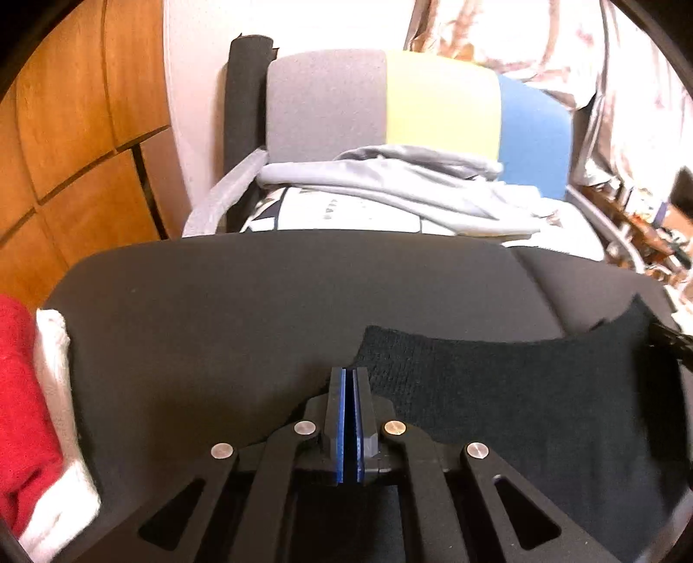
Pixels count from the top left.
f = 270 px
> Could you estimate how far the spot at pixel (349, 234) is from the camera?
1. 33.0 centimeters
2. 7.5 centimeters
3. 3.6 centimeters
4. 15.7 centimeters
1
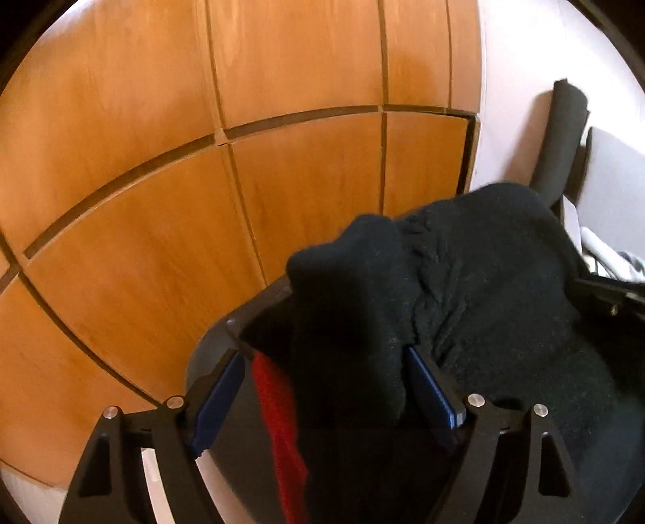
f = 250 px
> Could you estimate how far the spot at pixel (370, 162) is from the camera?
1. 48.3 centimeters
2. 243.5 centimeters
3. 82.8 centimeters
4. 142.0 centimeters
1
